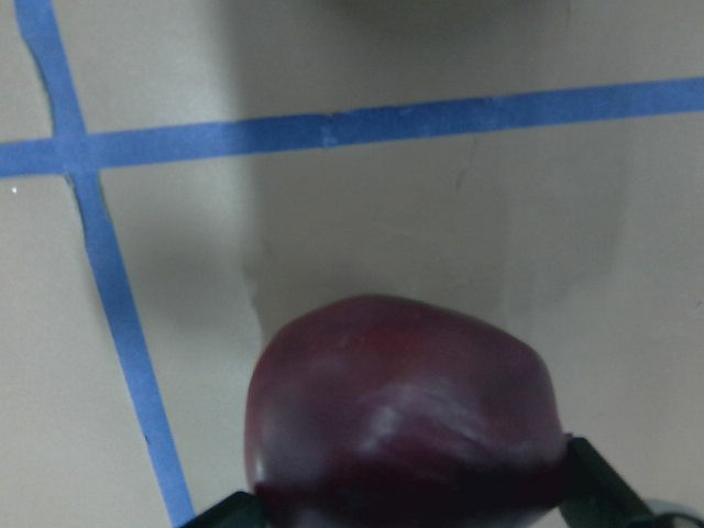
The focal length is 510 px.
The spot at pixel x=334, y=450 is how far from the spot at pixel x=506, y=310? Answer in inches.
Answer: ~3.1 inches
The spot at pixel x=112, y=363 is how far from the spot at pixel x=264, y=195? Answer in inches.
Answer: ~3.0 inches
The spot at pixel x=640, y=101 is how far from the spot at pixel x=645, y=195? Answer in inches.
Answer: ~1.2 inches
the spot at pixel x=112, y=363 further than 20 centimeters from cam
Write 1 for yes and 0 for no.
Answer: 0
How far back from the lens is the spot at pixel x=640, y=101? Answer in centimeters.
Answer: About 15.2 centimeters from the camera.
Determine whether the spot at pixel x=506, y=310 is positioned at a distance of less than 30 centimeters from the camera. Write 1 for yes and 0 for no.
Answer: 1
